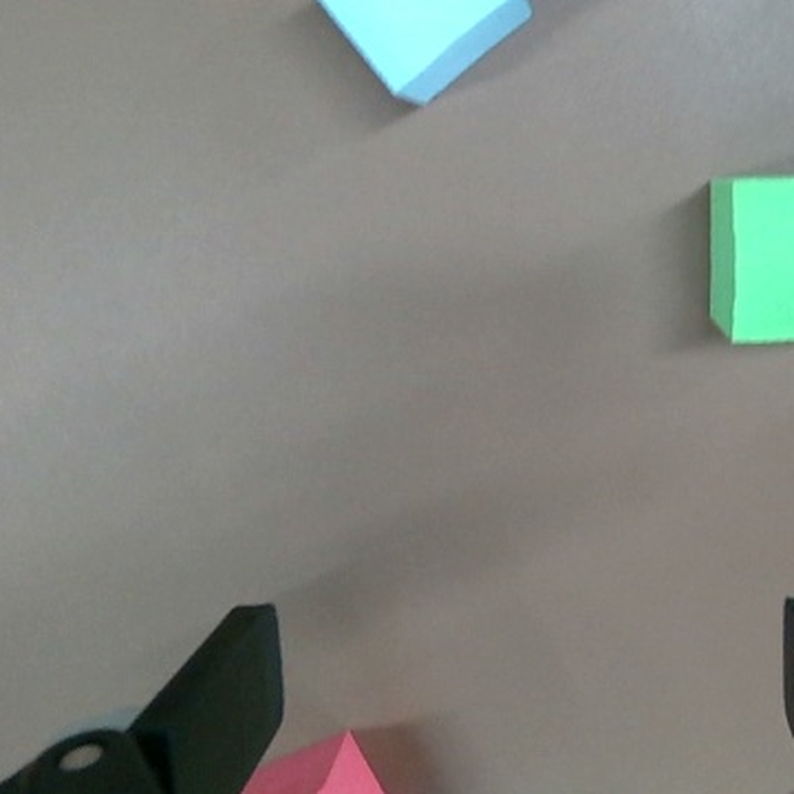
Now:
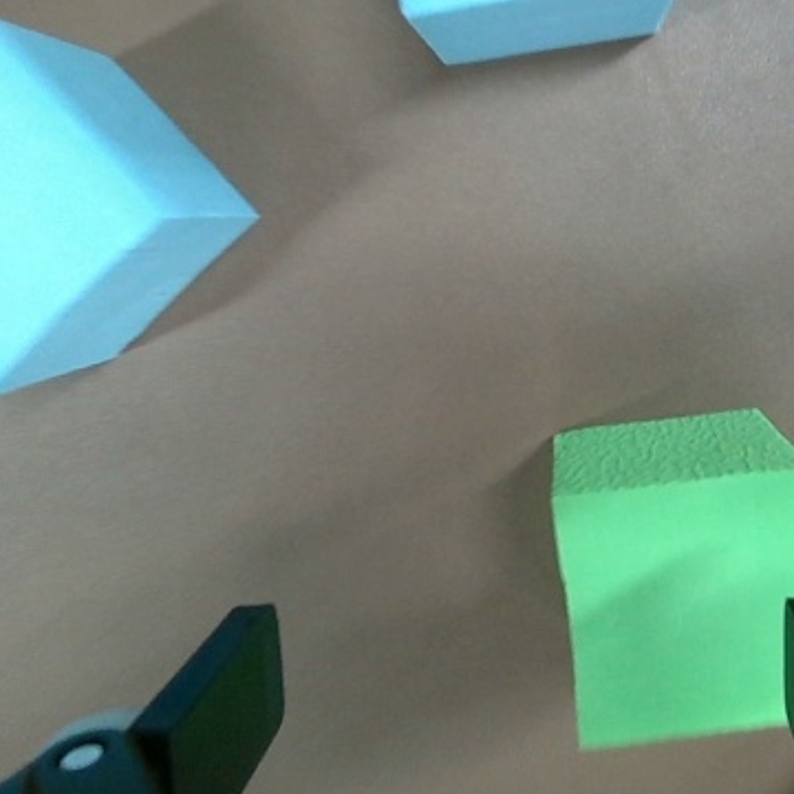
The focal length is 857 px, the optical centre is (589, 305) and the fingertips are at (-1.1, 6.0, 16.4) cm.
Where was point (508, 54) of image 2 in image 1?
out of view
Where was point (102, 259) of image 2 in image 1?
[484, 12]
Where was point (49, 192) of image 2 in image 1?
out of view
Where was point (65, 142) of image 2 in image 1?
out of view
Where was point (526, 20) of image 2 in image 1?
out of view
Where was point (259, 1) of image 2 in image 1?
out of view
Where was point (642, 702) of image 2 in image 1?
[772, 318]
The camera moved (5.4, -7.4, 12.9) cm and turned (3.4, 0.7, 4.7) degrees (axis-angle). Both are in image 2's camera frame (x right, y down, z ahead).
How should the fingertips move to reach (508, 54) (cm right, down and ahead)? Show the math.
In image 1: out of view, so can't triangulate
Estimated depth ≈ 22.9 cm
Right of the camera = (x − centre x) × depth / focal length = (508 − 589) × 22.9 / 857 = -2.2 cm
Down from the camera = (y − centre y) × depth / focal length = (54 − 305) × 22.9 / 857 = -6.7 cm
Offset = (right, down, depth) − fingertips = (-2.2, -6.7, 22.9) − (-1.1, 6.0, 16.4) = (-1.1, -12.7, 6.5) cm
Between the fingers? no
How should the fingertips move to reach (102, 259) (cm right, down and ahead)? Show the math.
In image 1: (484, 12)
Lens distortion: small
With the camera's turn undone = (484, 12) rotated by (-3.4, -0.7, -4.7) degrees = (454, 77)
Shift in x = 454 − 102 = 352 px
Pixels from centre = 454 − 589 = -135 px
Depth = (focal length × move right − pixels from centre × move ahead) / shift = (857 × 5.4 − (-135) × 12.9) / 352 = (4627.8 − (-1741.5)) / 352 = 6369.3 / 352 = 18.1 cm
Right of the camera = (x − centre x) × depth / focal length = (102 − 589) × 18.1 / 857 = -10.3 cm
Down from the camera = (y − centre y) × depth / focal length = (259 − 305) × 18.1 / 857 = -1.0 cm
Offset = (right, down, depth) − fingertips = (-10.3, -1.0, 18.1) − (-1.1, 6.0, 16.4) = (-9.2, -7.0, 1.7) cm
Between the fingers? no
